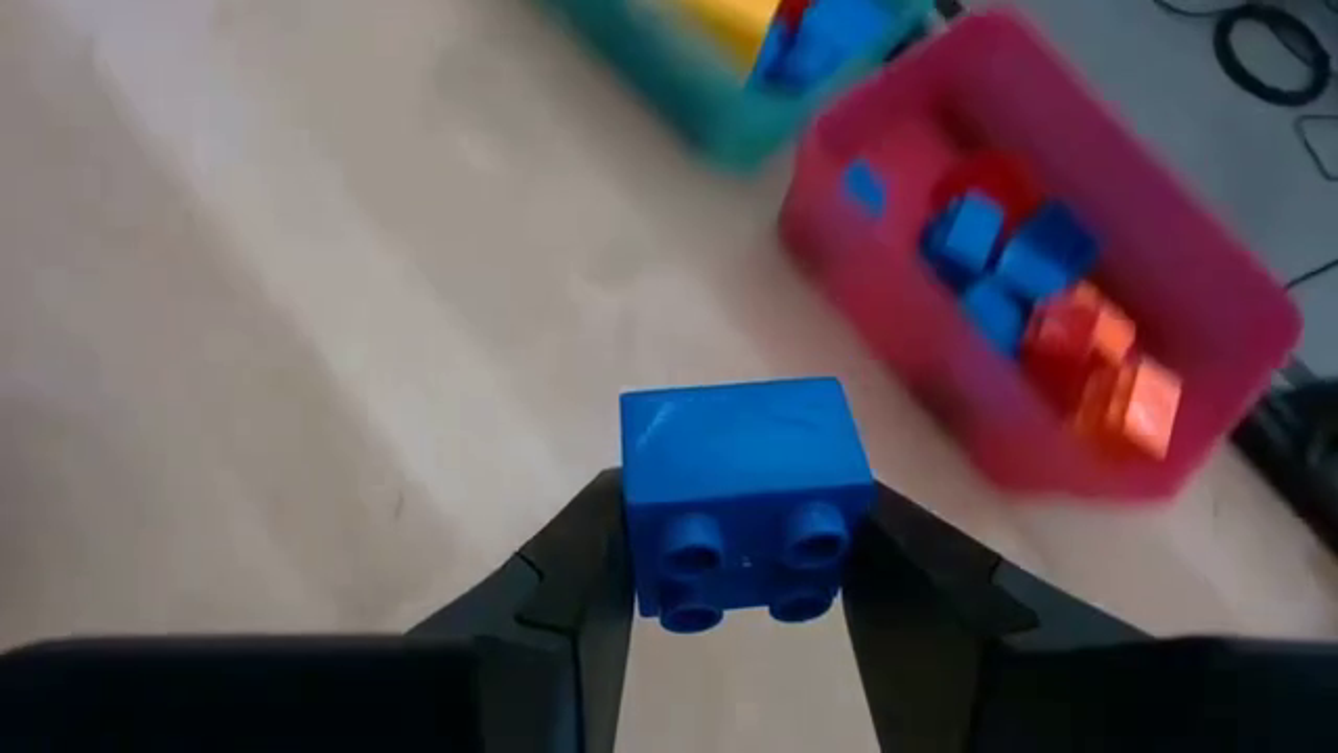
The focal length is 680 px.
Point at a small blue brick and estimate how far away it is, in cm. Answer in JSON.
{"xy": [870, 185], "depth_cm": 28.2}
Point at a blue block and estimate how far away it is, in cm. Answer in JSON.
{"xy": [745, 463], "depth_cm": 8.8}
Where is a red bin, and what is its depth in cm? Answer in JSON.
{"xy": [977, 93], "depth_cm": 30.8}
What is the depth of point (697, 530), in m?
0.086
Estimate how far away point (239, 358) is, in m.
0.248
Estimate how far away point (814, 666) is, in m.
0.256
